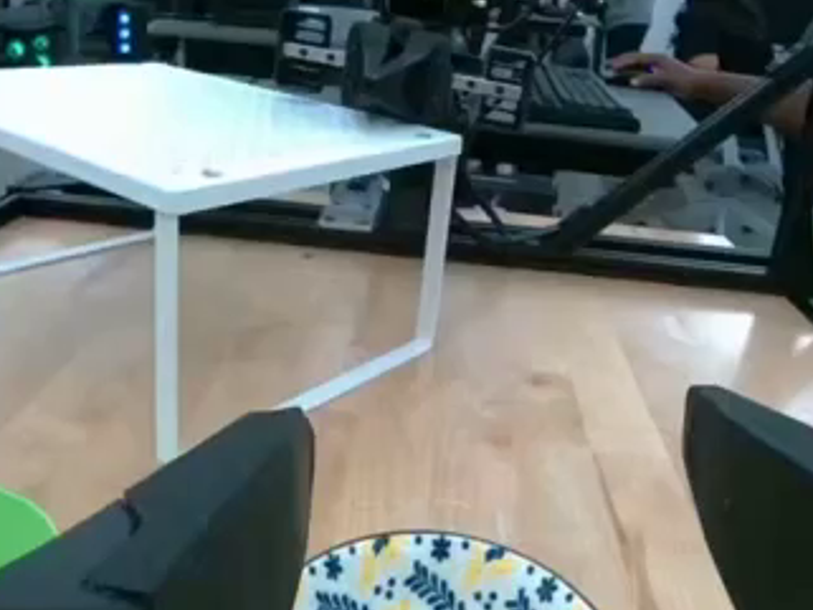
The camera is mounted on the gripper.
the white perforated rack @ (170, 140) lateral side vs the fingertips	Left
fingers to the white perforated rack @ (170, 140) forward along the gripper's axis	345 mm
